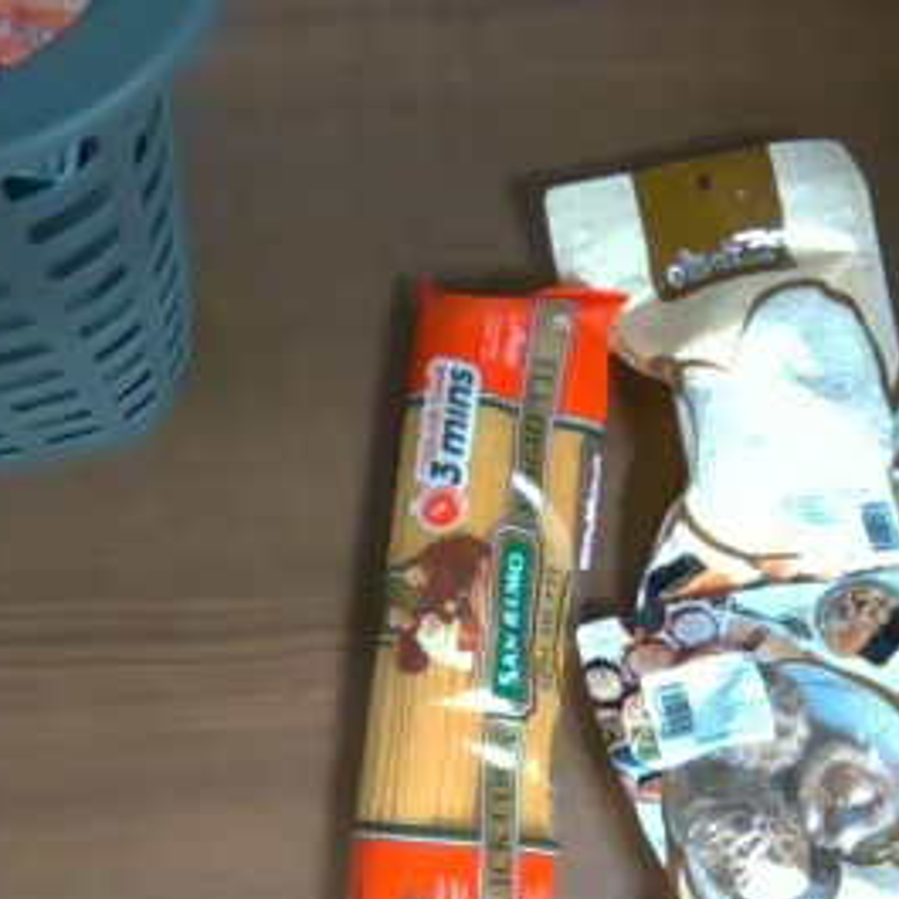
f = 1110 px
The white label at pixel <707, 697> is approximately 4.9 cm in width.
